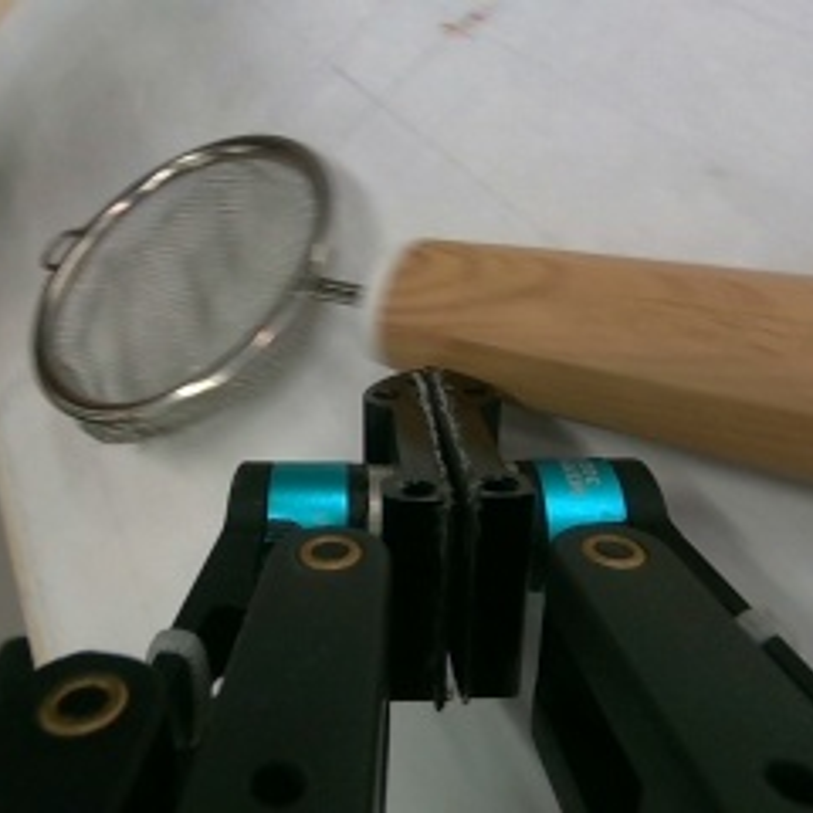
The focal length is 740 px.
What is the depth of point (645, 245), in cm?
11.1
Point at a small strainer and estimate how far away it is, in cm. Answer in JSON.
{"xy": [188, 282], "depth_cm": 16.5}
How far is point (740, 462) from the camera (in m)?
0.09
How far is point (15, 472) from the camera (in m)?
0.17
